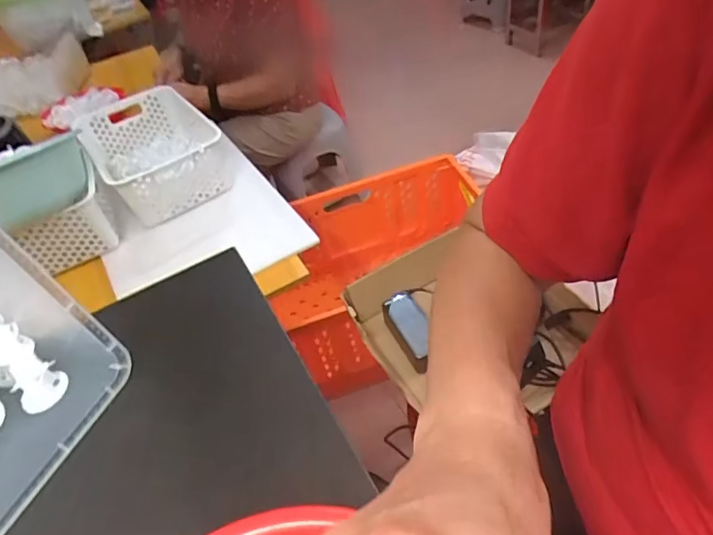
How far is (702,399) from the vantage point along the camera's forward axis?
239 millimetres

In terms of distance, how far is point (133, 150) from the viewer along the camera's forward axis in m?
1.072

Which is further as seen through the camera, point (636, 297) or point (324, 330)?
point (324, 330)

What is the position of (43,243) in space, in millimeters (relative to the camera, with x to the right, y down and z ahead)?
(-495, -39, 813)

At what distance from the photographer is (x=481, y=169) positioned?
1.421m

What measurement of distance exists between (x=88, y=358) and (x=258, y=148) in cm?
101.4

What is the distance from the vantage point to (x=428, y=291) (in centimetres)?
89.4

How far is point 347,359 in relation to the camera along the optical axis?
3.637 ft

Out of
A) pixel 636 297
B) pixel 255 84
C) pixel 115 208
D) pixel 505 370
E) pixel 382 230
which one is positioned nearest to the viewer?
pixel 505 370

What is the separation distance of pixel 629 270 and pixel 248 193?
0.786 metres

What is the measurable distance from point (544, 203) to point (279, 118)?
1164 mm

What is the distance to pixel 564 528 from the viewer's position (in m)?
0.439

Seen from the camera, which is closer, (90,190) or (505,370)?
(505,370)

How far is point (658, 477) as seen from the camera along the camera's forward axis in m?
0.289

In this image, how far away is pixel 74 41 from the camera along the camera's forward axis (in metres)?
1.350

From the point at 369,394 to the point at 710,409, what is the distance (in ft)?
3.521

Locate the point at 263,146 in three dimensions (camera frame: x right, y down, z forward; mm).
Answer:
(-245, -320, 1334)

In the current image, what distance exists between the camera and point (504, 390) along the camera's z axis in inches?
8.32

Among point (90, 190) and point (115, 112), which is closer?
point (90, 190)

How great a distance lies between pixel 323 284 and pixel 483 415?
1284mm

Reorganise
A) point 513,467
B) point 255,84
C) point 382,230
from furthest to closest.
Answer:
point 382,230 → point 255,84 → point 513,467

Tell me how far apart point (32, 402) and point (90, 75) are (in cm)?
131.5

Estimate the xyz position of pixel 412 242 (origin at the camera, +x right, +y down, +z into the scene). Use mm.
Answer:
(177, -78, 1540)
